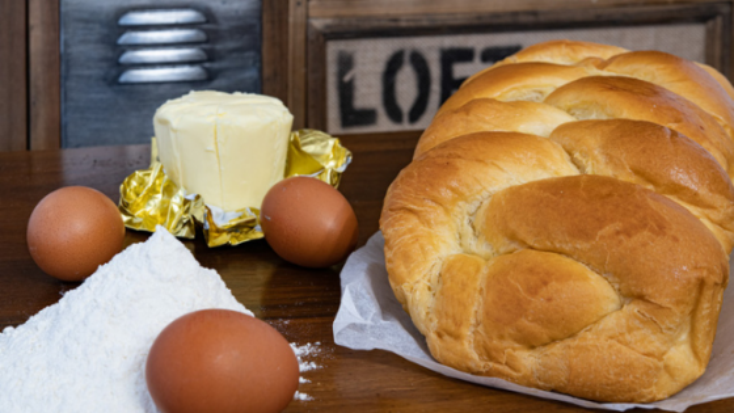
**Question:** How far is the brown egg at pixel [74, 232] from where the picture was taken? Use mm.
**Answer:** 574 millimetres

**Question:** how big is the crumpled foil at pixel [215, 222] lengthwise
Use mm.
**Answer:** 136 millimetres

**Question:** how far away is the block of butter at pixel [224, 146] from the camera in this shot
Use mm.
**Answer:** 635 millimetres

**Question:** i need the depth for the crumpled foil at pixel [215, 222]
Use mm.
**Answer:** 630 millimetres

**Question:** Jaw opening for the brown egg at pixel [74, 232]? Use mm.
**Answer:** 46 millimetres

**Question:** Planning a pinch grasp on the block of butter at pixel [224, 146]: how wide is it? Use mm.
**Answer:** 76 millimetres

